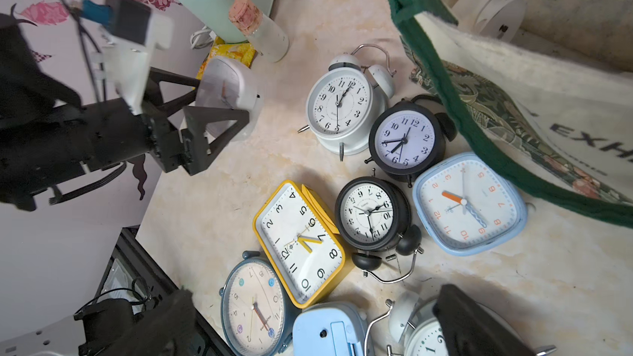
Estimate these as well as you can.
- A horizontal line sweeps up the photo from the bottom edge. Which of the white round clock at (x=346, y=105) or the light blue clock at (x=260, y=313) does it touch first?
- the light blue clock
- In a left-right flipped copy of this image, is the light blue clock at (x=260, y=313) to the right or left of the gripper?
- right
- If y increases upward from the bottom of the image, is the y of the light blue clock at (x=260, y=313) minus the y of the white round clock at (x=346, y=105) negative or positive?
- negative
